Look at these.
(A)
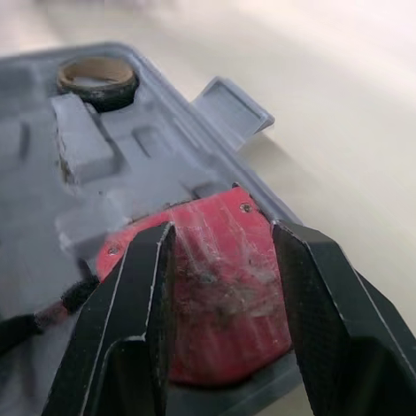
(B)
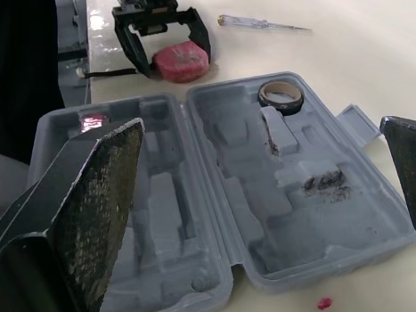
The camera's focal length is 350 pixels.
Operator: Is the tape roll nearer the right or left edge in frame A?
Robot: left
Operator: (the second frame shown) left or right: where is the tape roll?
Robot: right
